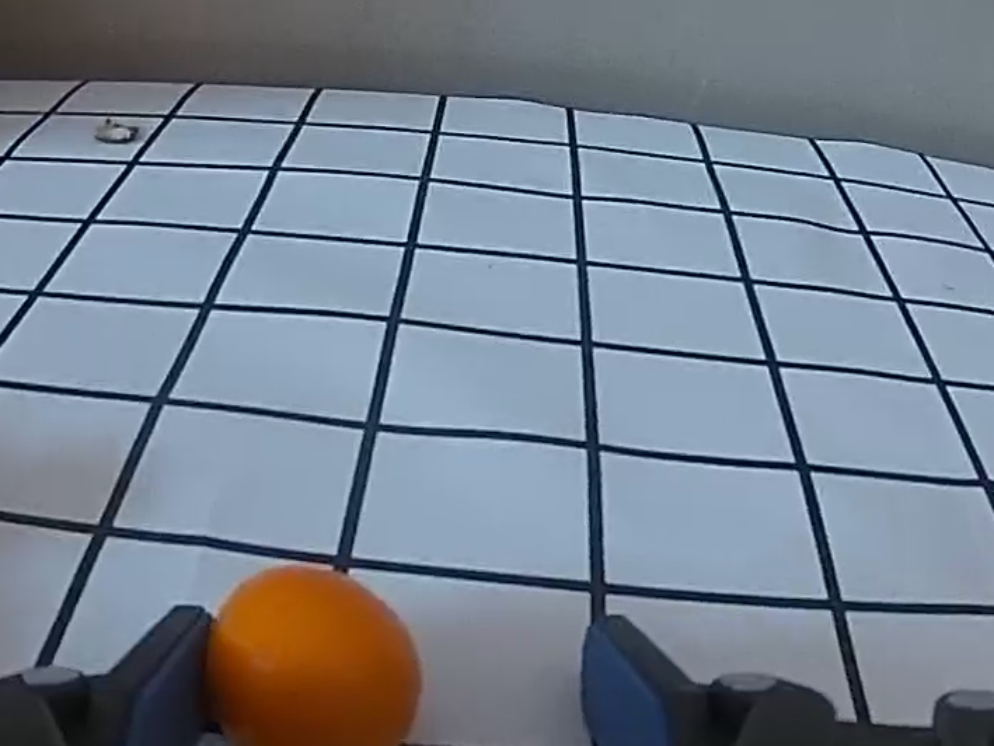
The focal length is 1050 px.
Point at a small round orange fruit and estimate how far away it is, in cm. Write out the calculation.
Position in the image: (309, 668)
Endpoints: (206, 672), (419, 672)
Span in the image = 419 - 206 = 213 px
Real span: about 2.8 cm
Distance from the camera = focal length * real span / span in the image = 1050 * 2.8 / 213 = 13.8 cm
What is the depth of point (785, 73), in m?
0.38
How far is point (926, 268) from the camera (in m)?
0.30
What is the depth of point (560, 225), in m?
0.31
